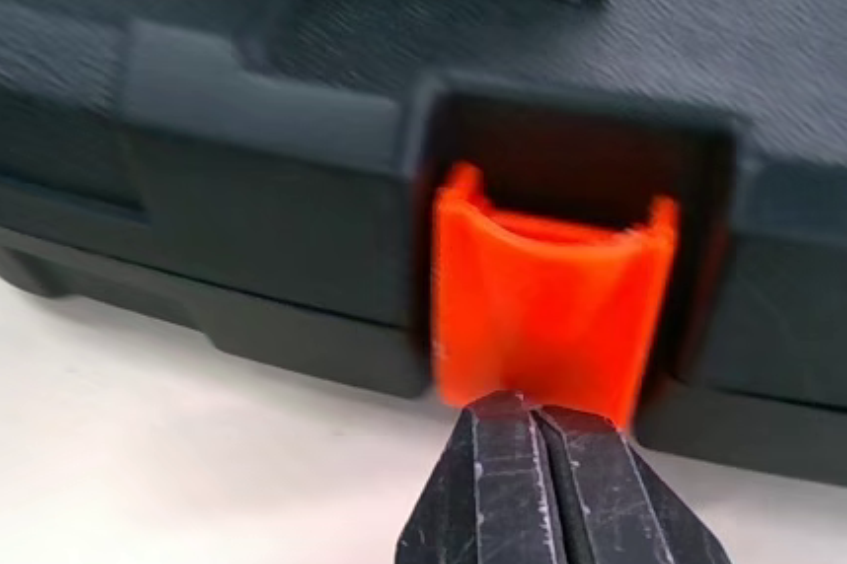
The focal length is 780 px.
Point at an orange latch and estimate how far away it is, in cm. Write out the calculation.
Location: (543, 304)
Opposite edges: (434, 280), (656, 318)
Size in pixels = √((656 - 434)² + (318 - 280)²) = 225 px
Physical size ≈ 2.9 cm
Distance from the camera = focal length · physical size / size in pixels = 780 · 2.9 / 225 = 10.1 cm
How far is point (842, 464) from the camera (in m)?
0.12
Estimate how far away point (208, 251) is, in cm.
11.5
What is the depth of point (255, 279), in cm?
11.6
